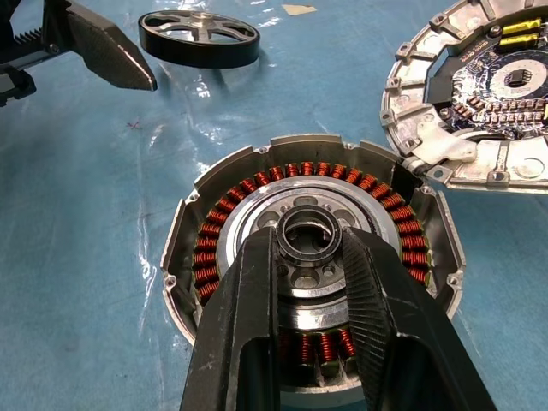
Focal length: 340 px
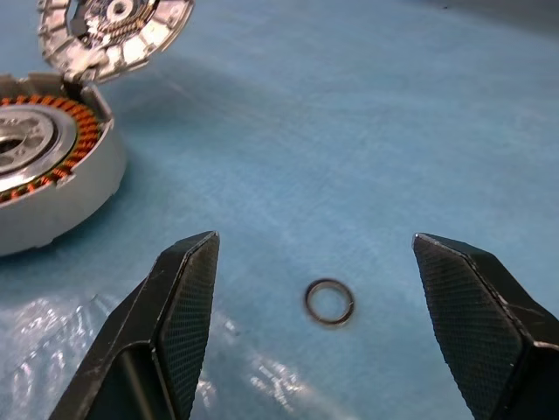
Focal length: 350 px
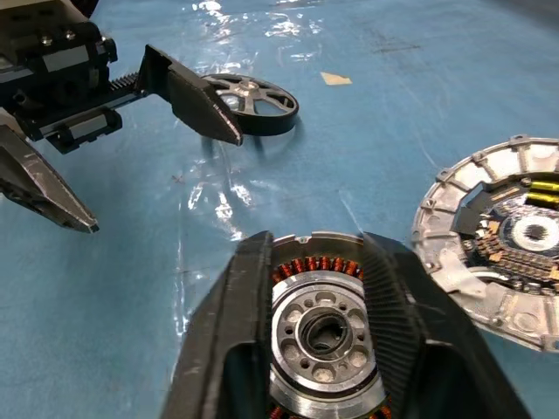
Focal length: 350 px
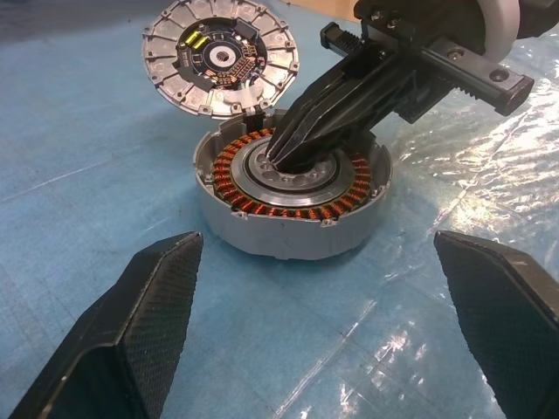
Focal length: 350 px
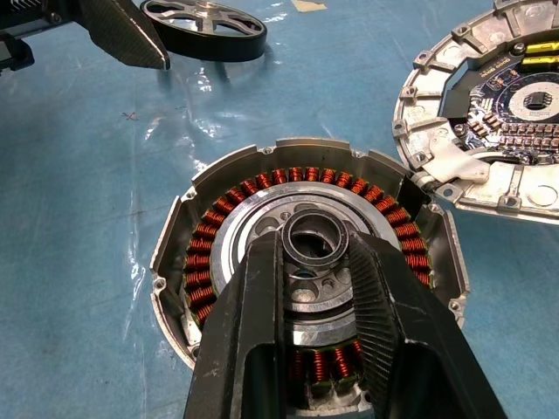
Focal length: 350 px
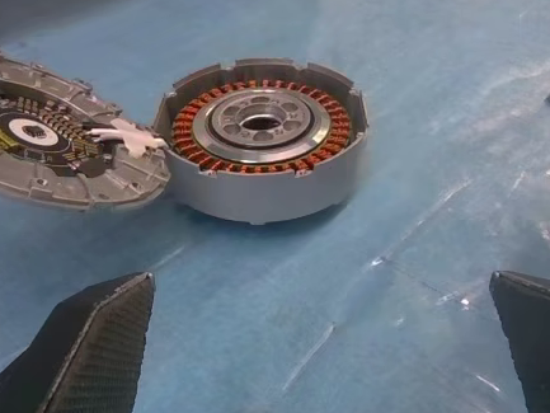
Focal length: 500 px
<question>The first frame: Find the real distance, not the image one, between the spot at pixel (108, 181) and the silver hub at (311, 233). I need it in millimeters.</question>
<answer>about 133 mm</answer>
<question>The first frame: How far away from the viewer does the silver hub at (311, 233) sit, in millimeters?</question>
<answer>about 112 mm</answer>
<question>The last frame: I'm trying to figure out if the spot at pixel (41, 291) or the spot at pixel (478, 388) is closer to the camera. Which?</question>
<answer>the spot at pixel (478, 388)</answer>
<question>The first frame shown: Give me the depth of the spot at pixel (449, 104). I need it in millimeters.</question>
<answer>about 125 mm</answer>
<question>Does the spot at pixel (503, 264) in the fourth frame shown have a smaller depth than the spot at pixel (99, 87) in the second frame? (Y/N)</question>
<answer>Y</answer>
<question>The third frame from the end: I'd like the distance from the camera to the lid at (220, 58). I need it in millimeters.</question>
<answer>about 203 mm</answer>
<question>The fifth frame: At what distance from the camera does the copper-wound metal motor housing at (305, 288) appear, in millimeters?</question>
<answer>about 98 mm</answer>
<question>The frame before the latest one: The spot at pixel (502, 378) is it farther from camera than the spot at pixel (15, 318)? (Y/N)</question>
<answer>N</answer>
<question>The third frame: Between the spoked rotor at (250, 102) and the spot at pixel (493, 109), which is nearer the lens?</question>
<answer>the spoked rotor at (250, 102)</answer>
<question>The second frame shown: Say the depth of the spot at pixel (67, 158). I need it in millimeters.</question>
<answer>about 141 mm</answer>
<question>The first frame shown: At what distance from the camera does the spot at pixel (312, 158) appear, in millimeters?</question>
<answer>about 129 mm</answer>
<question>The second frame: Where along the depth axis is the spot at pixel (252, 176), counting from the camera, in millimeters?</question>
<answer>about 180 mm</answer>
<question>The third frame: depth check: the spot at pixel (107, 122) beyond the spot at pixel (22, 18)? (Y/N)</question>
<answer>Y</answer>
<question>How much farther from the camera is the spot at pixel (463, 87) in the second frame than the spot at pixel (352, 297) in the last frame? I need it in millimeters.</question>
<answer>61 mm</answer>
